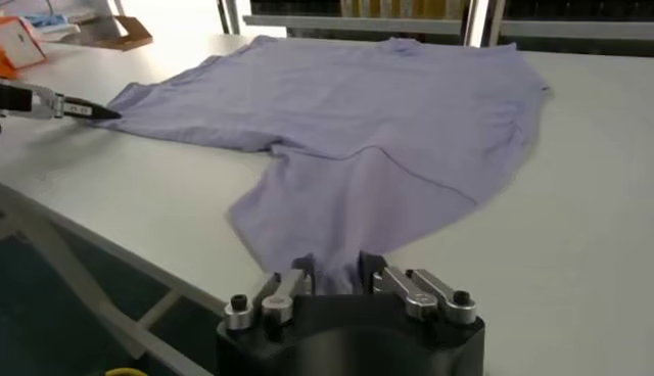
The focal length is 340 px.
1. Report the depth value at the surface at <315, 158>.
32 cm
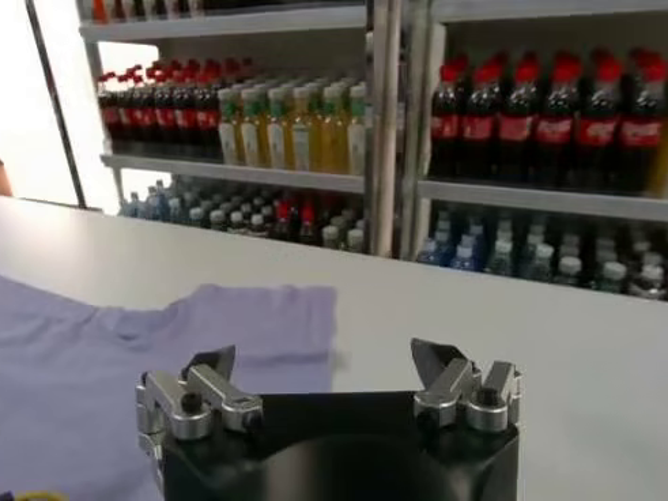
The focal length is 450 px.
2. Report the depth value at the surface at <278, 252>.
55 cm
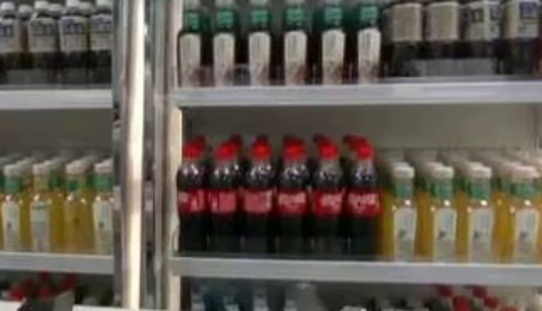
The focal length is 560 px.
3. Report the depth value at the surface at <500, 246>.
117 cm
